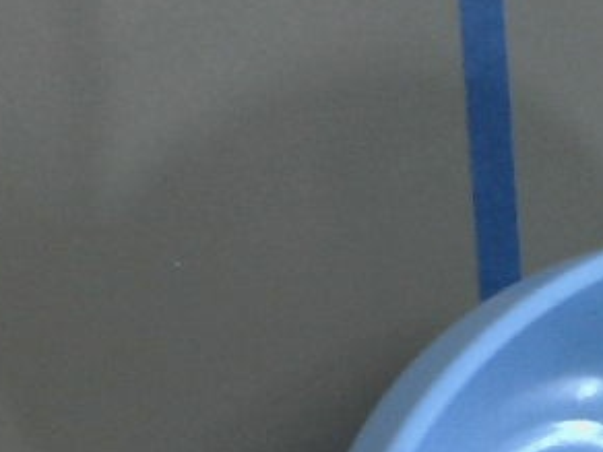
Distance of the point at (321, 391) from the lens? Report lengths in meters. Maybe 0.193 meters.
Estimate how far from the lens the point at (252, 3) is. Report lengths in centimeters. Somewhere near 17.6 centimeters.
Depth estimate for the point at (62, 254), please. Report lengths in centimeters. 17.2 centimeters or so.
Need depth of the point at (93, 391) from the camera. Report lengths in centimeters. Looks like 17.8 centimeters.
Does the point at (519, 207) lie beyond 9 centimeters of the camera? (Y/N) Y
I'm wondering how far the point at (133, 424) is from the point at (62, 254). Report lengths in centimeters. The distance is about 3.5 centimeters.
